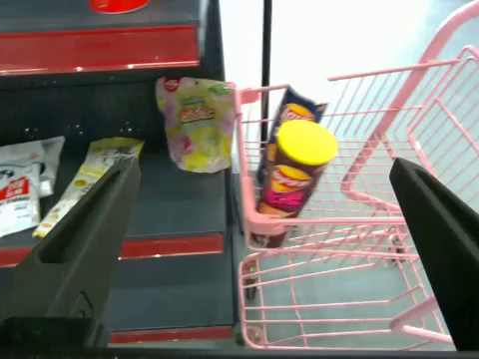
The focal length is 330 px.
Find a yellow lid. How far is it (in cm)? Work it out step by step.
Location: (306, 143)
Edges: (279, 128), (333, 156)
Size in pixels = √((333 − 279)² + (156 − 128)²) = 61 px
True size ≈ 6.9 cm
Depth = focal length × true size / size in pixels = 330 × 6.9 / 61 = 37.3 cm
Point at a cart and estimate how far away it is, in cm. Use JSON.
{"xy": [335, 292], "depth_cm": 110.8}
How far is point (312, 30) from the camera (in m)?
2.467
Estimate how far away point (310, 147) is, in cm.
36.6
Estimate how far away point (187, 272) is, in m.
1.006
